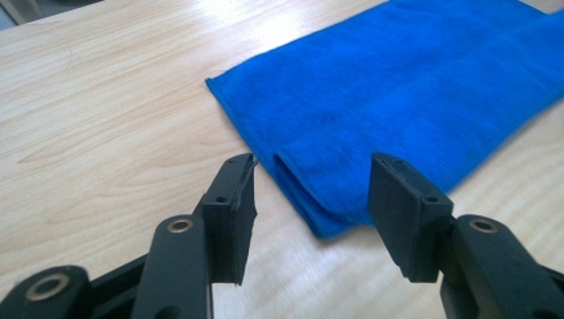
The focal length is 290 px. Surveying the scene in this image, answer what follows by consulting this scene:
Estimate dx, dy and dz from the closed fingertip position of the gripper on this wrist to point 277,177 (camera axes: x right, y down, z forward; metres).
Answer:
(-0.013, 0.003, 0.057)

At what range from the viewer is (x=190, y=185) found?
17.0 cm

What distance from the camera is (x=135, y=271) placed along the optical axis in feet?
0.215

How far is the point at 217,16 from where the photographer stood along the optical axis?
27.8 centimetres

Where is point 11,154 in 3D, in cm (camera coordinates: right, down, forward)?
(-17.6, -0.3, 18.6)

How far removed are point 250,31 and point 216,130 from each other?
120 millimetres

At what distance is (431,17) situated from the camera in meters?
0.266

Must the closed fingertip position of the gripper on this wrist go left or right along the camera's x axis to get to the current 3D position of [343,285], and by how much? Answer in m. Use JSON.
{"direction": "right", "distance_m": 0.020}

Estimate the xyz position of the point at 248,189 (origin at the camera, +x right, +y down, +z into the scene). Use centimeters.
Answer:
(-1.1, 0.9, 9.1)

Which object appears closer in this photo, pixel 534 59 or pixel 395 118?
pixel 395 118

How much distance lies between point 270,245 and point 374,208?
0.218 ft

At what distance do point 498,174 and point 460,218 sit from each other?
131mm

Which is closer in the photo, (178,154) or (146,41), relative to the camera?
(178,154)

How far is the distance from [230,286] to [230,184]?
0.255ft

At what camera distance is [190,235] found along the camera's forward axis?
0.066 metres

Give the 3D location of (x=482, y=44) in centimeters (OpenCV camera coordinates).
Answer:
(16.8, -9.7, 24.1)

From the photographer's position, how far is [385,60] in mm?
230

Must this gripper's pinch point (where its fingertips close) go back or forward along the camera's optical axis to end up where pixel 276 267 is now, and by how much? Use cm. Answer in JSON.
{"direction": "forward", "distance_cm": 2.9}

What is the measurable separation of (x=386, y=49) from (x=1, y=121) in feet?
0.965

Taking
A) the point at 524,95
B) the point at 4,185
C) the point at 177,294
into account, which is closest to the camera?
the point at 177,294

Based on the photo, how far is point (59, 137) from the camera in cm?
19.4

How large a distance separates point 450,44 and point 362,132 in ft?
0.428

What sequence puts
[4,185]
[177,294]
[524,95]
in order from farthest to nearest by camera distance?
[524,95] → [4,185] → [177,294]

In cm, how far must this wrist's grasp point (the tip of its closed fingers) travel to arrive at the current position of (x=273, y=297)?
6.2

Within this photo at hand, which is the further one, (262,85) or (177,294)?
(262,85)

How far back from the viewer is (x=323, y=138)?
18.6 centimetres

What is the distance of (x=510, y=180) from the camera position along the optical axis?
0.167 m
